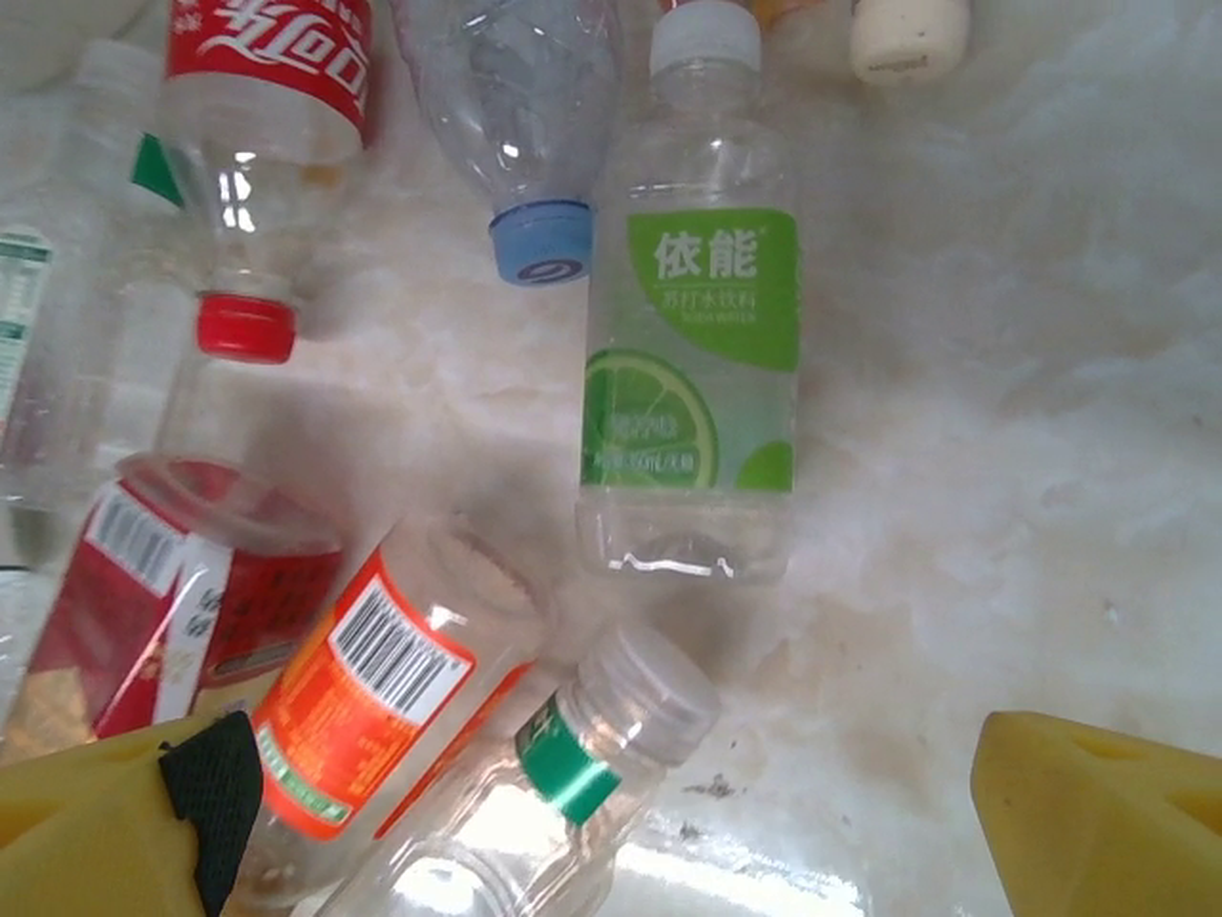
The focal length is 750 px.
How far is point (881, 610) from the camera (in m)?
0.228
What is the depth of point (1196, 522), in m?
0.209
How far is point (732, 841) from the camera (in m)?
0.235
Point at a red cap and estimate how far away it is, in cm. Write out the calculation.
Pixel: (243, 329)
Edge pixels: (241, 359), (250, 299)
Apparent size = sqrt((250 - 241)^2 + (359 - 299)^2) = 61 px
Physical size ≈ 2.0 cm
Distance from the camera = focal length * physical size / apparent size = 750 * 2.0 / 61 = 24.6 cm
